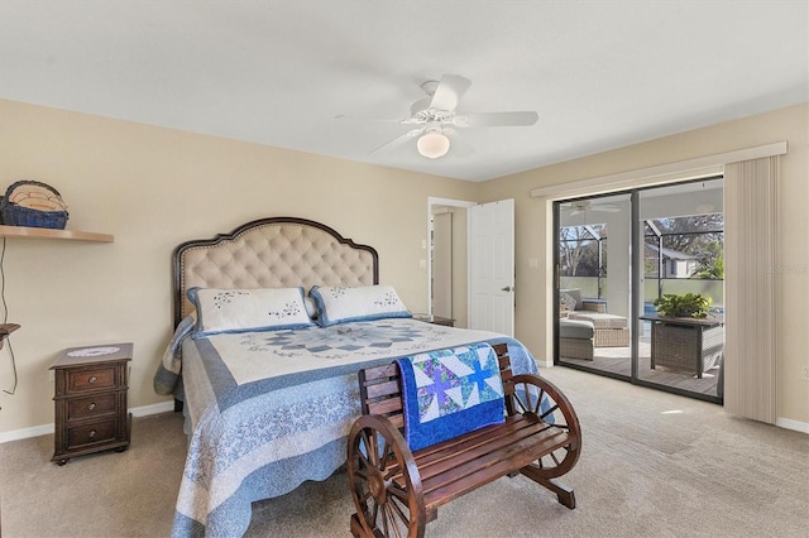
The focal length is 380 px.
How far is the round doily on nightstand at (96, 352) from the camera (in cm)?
271.5
